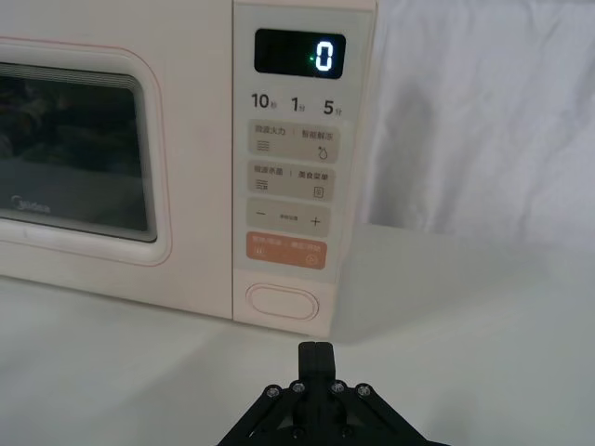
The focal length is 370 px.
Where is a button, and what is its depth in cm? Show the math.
Position in the image: (277, 301)
Edge pixels: (245, 295), (318, 307)
Apparent span = √((318 - 245)² + (307 - 295)²) = 74 px
Physical span ≈ 5.8 cm
Depth = focal length × physical span / apparent span = 370 × 5.8 / 74 = 29.0 cm
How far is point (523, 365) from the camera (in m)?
0.303
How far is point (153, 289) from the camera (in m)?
0.306
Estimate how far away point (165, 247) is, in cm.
28.6
